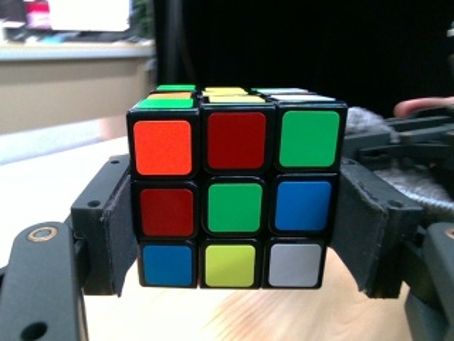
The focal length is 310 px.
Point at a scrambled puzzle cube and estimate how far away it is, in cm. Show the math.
Pixel: (236, 147)
Endpoints: (132, 186), (336, 186)
Apparent size = 336 - 132 = 204 px
Real size ≈ 5.9 cm
Depth = focal length × real size / apparent size = 310 × 5.9 / 204 = 9.0 cm
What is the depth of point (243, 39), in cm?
136.1
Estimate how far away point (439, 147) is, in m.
0.176
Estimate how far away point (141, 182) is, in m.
0.089
